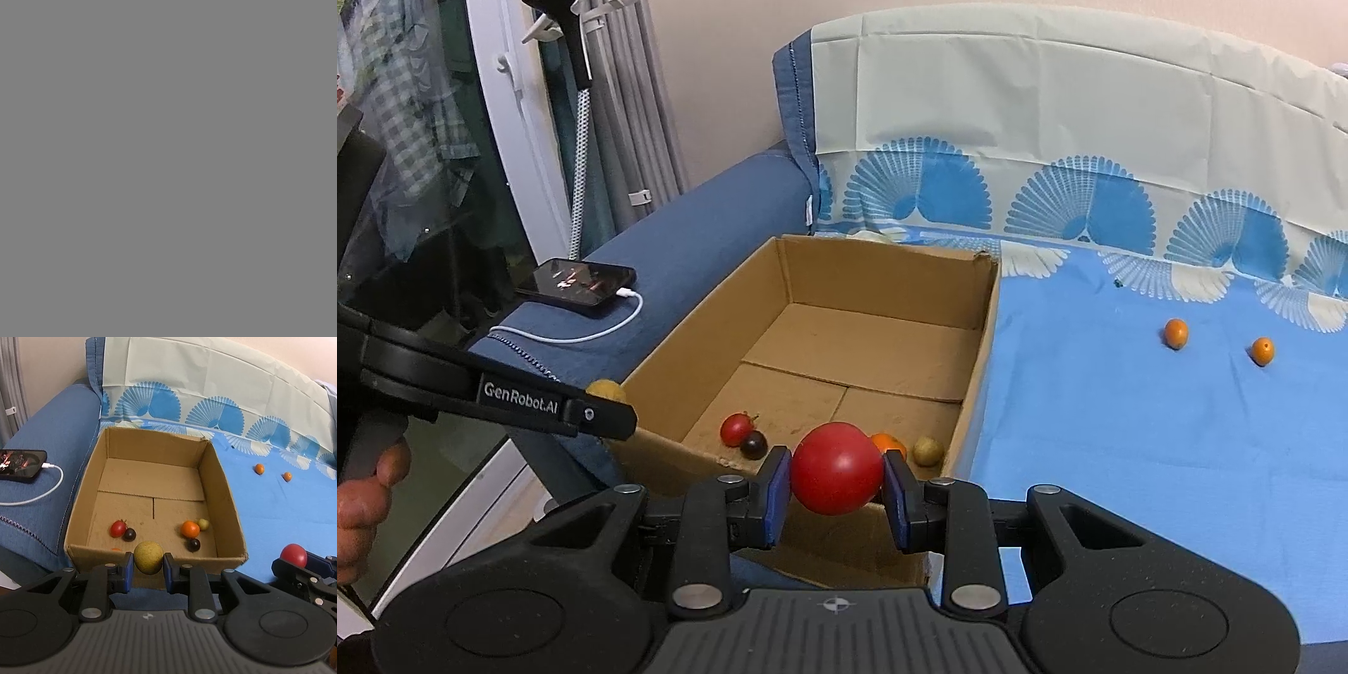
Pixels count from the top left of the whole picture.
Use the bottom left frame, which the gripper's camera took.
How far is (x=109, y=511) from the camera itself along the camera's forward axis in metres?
0.41

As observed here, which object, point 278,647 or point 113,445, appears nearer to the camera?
point 278,647

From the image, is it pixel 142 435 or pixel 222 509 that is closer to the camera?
pixel 222 509

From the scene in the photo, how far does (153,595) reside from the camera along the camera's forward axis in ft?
1.12

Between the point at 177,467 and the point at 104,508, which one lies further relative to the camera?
the point at 177,467

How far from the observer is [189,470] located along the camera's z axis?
54.6cm

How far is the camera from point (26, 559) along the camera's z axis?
217 mm

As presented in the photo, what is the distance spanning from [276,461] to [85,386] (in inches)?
33.78

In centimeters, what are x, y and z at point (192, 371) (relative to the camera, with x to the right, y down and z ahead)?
(10.4, -51.7, 61.2)

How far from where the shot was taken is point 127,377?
0.59m

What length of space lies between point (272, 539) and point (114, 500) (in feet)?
1.41

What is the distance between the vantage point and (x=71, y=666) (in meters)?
0.03

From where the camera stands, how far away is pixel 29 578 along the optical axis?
281 mm

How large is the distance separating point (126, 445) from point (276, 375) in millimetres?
757

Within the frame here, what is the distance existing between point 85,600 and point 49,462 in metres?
0.34

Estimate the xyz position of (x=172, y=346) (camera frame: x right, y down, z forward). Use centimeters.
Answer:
(3.4, -59.5, 53.9)

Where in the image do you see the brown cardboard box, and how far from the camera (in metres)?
[228,503], 0.368 metres

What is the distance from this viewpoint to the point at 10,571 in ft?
0.87
